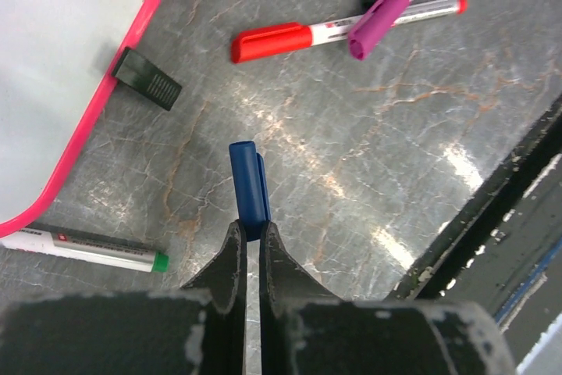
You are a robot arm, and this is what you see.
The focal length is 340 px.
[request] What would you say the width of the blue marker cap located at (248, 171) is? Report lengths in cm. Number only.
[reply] 1.3
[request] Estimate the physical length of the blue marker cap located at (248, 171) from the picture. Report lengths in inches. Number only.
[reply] 1.6
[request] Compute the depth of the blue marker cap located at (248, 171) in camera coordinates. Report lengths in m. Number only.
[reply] 0.138
